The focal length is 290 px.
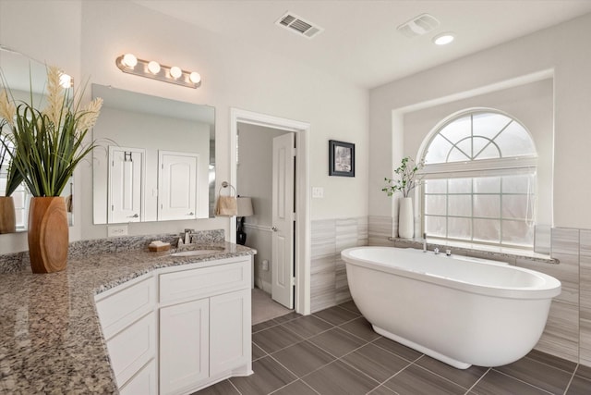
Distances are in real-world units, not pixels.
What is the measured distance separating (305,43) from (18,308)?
8.99 ft

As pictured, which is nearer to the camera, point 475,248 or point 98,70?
point 98,70

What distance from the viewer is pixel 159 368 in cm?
174

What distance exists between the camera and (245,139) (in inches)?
165

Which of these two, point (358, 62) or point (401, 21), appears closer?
point (401, 21)

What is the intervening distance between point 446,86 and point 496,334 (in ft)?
7.85

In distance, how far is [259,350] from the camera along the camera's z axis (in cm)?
249

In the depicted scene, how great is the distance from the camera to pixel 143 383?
1596 millimetres

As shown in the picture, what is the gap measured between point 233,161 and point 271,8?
124 cm

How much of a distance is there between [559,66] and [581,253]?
1.51m

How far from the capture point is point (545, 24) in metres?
2.41

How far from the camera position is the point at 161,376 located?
174cm

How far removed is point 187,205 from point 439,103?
291 cm

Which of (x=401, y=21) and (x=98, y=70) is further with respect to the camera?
(x=401, y=21)

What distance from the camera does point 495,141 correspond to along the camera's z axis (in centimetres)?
303

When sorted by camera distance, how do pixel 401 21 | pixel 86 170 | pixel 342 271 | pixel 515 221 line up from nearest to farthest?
1. pixel 86 170
2. pixel 401 21
3. pixel 515 221
4. pixel 342 271

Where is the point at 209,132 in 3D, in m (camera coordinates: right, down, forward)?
(-0.73, -0.55, 2.49)

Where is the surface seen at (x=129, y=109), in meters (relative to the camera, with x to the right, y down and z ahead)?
(-1.20, -0.64, 2.14)

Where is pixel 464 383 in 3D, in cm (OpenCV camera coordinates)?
(116, 128, 203)

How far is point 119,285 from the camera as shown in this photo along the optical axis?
1421mm

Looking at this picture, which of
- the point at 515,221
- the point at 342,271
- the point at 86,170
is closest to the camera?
the point at 86,170

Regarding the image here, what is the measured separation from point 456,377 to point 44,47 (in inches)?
135

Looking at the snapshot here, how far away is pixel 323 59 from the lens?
3.08 meters
